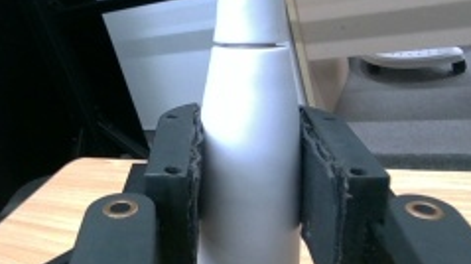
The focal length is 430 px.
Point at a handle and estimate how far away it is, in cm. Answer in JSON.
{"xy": [249, 174], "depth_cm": 8.9}
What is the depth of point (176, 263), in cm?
7.4
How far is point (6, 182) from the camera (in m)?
1.439
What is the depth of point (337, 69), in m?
1.709
